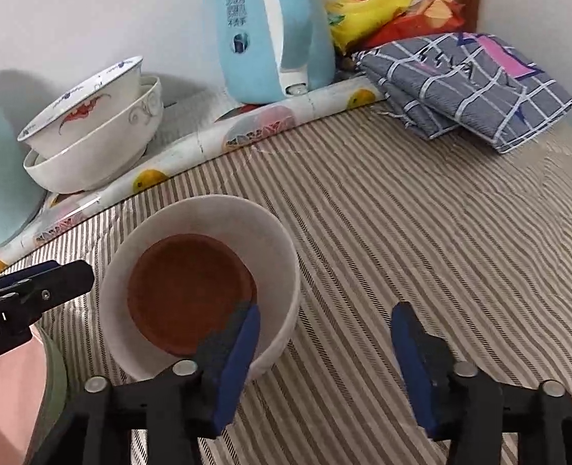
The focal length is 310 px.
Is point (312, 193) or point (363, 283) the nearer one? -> point (363, 283)
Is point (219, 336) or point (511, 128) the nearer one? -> point (219, 336)
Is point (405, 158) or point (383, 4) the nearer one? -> point (405, 158)
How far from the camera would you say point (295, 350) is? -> 0.189 m
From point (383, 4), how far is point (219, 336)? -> 0.456 m
